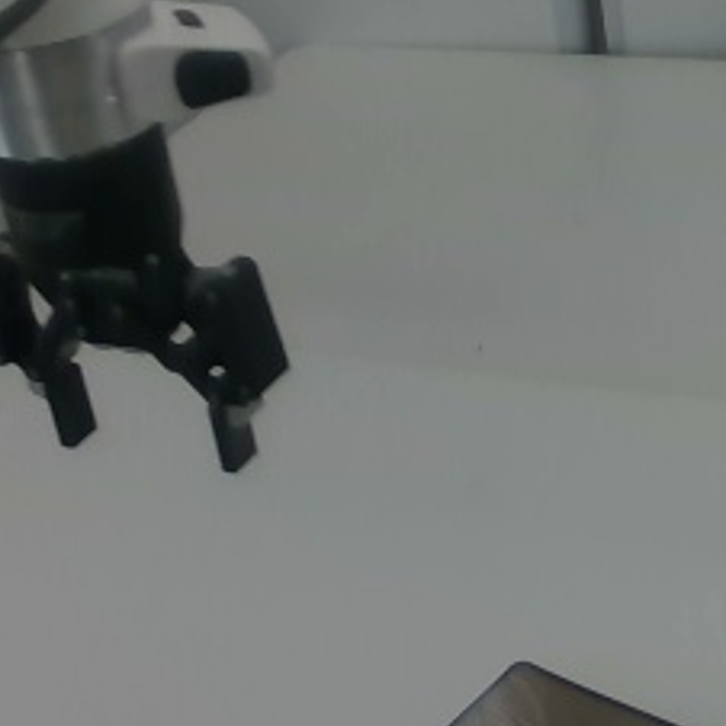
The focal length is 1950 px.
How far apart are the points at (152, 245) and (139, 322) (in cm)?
3.8
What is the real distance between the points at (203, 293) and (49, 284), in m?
0.085
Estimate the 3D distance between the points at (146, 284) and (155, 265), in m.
0.011
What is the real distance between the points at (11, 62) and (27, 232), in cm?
8.3
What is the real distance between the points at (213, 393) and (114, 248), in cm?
8.1
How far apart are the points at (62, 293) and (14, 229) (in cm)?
4.2
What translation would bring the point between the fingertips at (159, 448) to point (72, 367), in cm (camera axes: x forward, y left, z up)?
0.2, 4.2, 3.8
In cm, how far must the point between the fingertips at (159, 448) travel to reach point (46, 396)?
5.8
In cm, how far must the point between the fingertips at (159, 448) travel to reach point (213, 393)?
6.9
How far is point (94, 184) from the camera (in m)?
0.815
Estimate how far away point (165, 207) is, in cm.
84.5
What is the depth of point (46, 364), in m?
0.909
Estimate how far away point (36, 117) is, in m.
0.788
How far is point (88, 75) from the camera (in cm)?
78.6
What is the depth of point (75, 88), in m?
0.786
